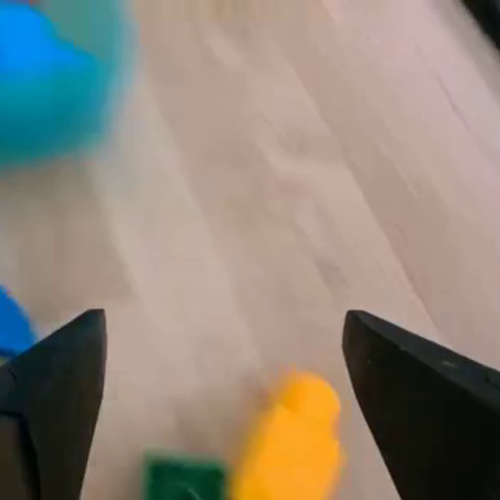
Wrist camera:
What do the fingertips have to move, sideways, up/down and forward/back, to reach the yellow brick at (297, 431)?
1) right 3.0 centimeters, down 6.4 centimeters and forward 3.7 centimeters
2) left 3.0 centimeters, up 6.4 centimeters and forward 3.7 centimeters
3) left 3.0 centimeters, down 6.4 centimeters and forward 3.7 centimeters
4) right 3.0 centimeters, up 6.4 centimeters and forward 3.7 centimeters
1) right 3.0 centimeters, down 6.4 centimeters and forward 3.7 centimeters
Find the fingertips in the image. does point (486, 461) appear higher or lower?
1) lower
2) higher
1) lower
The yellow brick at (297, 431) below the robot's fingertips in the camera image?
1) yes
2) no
1) yes
